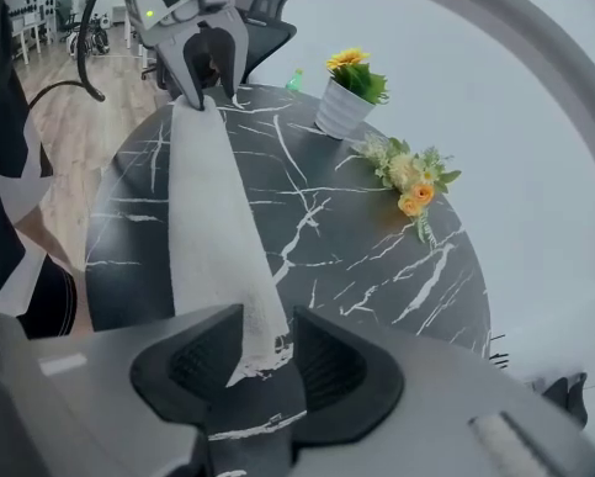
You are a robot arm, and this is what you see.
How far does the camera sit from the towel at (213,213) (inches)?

5.8

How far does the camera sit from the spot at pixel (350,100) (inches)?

10.7

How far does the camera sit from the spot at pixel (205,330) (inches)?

2.9

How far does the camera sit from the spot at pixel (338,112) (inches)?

11.9

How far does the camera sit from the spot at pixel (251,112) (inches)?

10.9

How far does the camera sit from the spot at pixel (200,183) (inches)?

5.9

